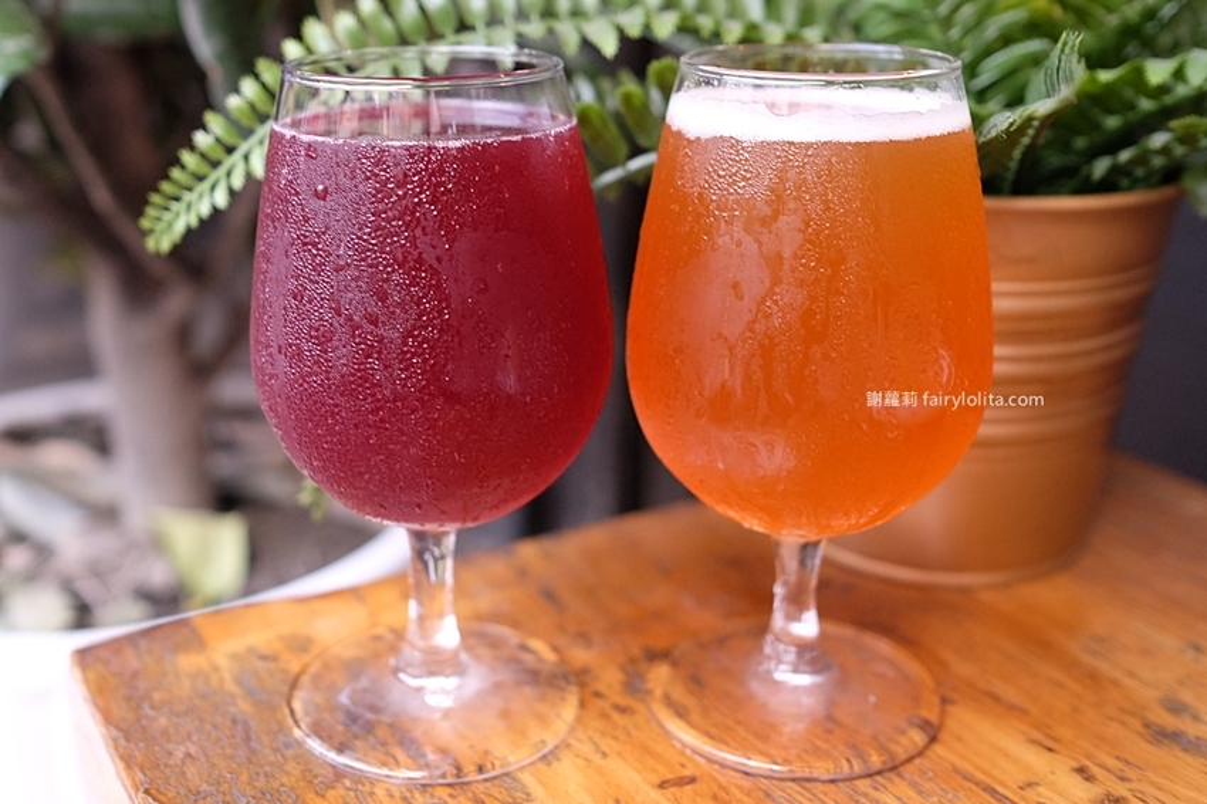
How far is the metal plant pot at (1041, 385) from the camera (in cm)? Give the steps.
Opposite edges: (1120, 193), (940, 585)
Physical size ≈ 14.8 cm
Apparent size = √((1120 − 940)² + (585 − 193)²) = 431 px
Focal length ≈ 1170 px
Distance from the camera = focal length × physical size / apparent size = 1170 × 14.8 / 431 = 40.2 cm
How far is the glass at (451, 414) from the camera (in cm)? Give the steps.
Opposite edges: (429, 44), (429, 784)
Physical size ≈ 18.6 cm
Apparent size = 784 − 44 = 740 px
Distance from the camera = focal length × physical size / apparent size = 1170 × 18.6 / 740 = 29.4 cm
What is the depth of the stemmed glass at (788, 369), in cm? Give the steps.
Opposite edges: (806, 45), (806, 780)
Physical size ≈ 18.4 cm
Apparent size = 780 − 45 = 735 px
Distance from the camera = focal length × physical size / apparent size = 1170 × 18.4 / 735 = 29.3 cm
